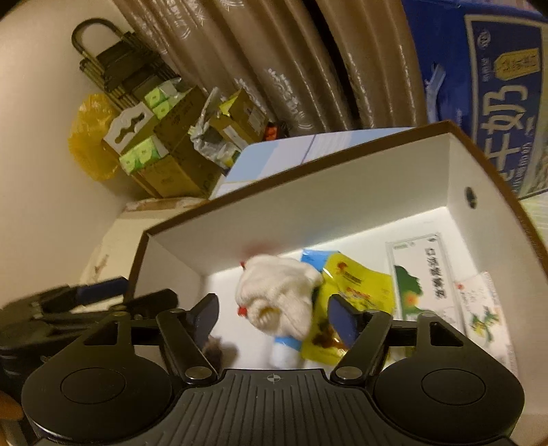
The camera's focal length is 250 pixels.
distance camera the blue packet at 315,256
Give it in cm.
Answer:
29.2 centimetres
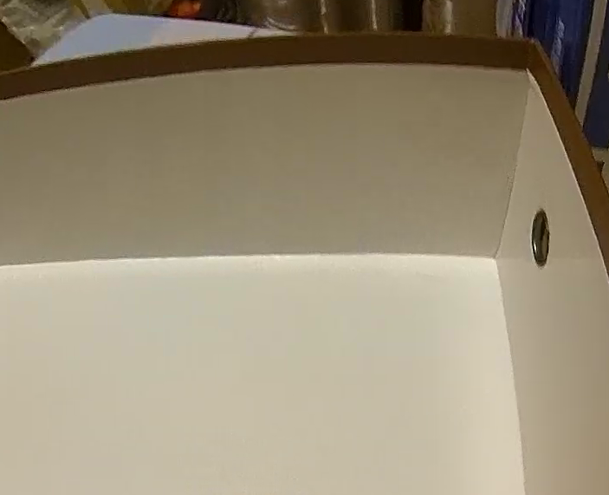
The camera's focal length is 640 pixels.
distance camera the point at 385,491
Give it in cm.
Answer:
23.0 centimetres
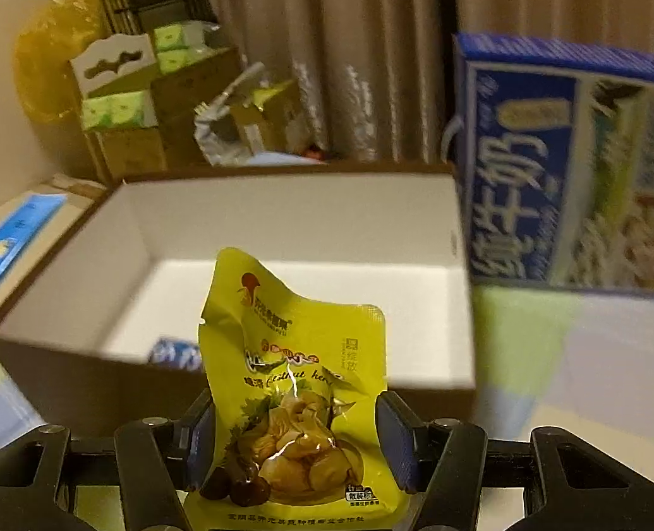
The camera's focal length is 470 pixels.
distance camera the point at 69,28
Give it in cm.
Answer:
125.8 centimetres
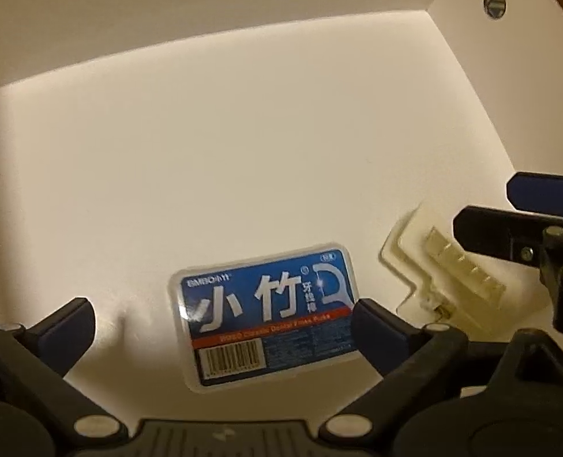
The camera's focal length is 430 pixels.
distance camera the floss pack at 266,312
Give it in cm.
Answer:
18.3 centimetres
